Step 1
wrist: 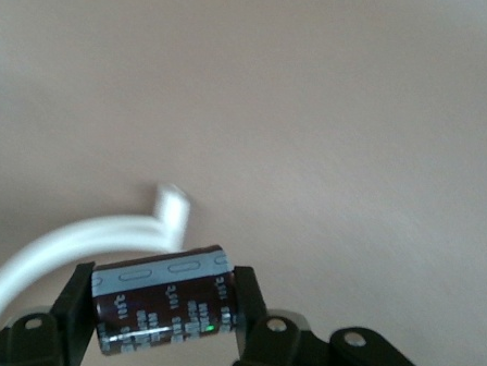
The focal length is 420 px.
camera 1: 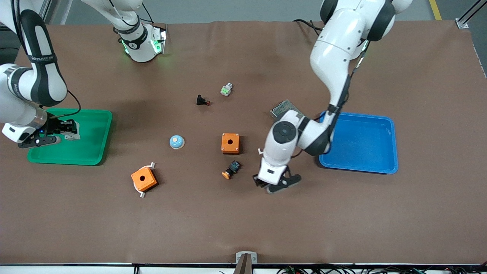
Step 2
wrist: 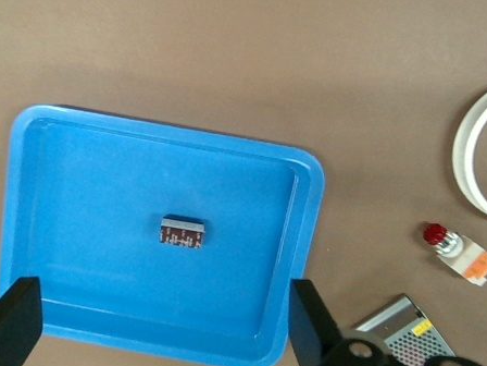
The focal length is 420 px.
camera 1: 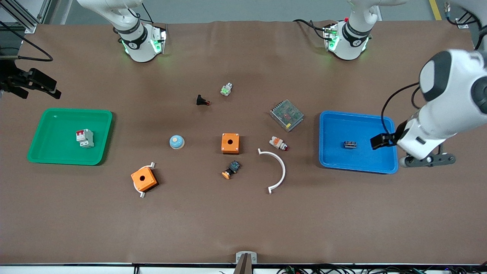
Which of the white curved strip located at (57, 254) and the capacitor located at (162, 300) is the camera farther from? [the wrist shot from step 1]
The white curved strip.
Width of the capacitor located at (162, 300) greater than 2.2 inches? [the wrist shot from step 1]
No.
